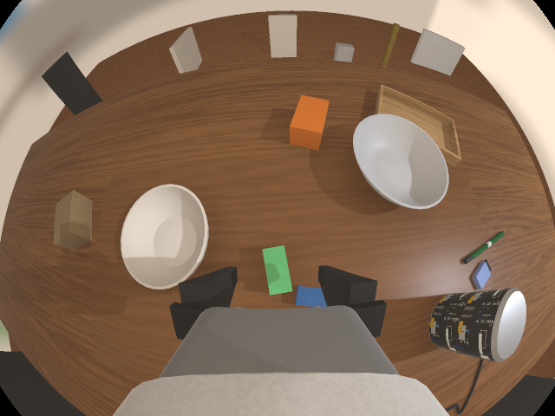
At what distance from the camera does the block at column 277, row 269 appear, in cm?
19.1 centimetres
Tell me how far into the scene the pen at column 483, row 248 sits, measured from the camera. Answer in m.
0.194 metres
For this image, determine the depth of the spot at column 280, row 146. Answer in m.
0.272 metres
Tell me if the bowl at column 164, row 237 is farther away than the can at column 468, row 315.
yes
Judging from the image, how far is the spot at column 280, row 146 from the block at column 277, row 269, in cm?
16.5 centimetres
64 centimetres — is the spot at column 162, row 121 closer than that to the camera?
yes
